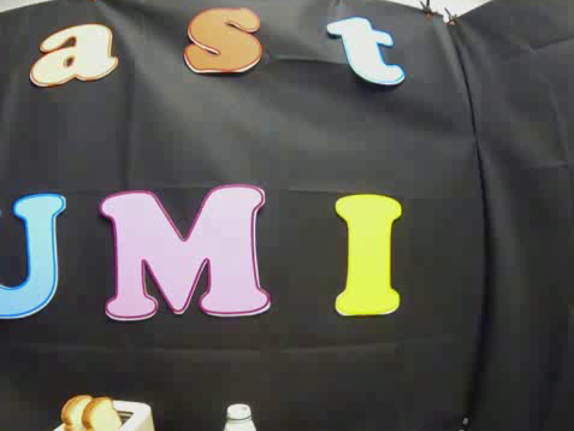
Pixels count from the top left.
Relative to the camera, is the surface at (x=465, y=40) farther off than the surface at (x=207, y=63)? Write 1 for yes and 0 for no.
1
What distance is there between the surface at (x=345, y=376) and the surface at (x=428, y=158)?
66.9 cm
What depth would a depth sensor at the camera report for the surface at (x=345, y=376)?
82.4 cm
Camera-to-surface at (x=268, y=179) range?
89.8 cm
